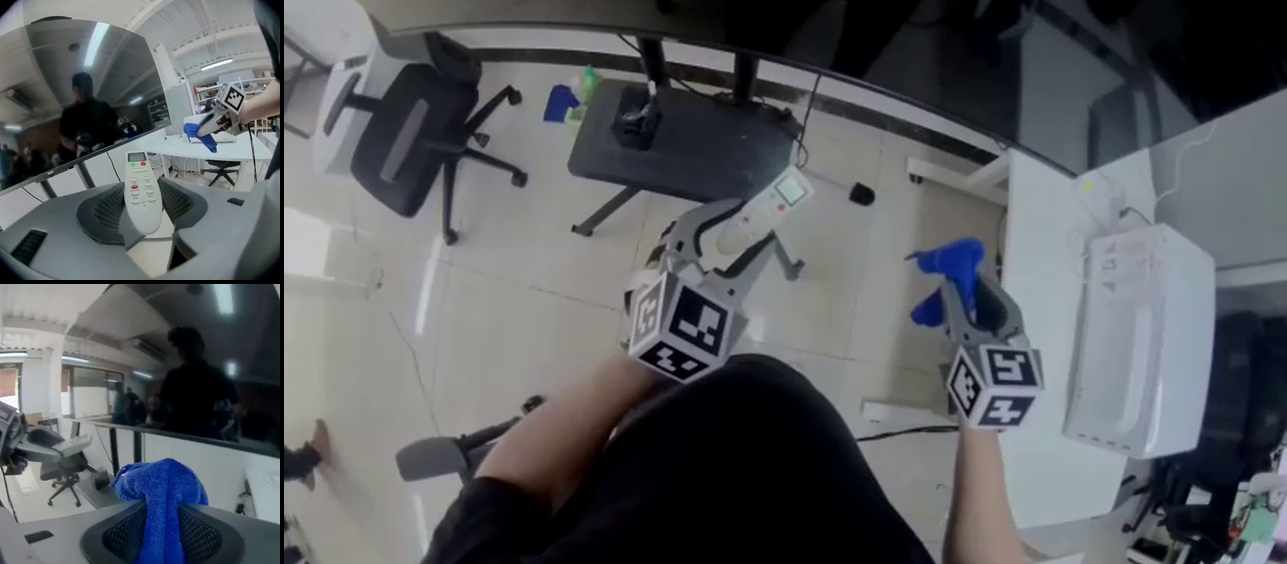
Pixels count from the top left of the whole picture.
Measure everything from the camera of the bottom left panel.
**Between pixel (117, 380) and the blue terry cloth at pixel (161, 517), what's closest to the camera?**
the blue terry cloth at pixel (161, 517)

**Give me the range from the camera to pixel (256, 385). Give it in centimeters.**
15.3 cm

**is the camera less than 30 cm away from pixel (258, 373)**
yes

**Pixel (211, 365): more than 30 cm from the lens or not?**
no

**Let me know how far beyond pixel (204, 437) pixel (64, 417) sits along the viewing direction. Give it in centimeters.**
63.7 cm

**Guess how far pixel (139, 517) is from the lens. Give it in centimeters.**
7.4 cm

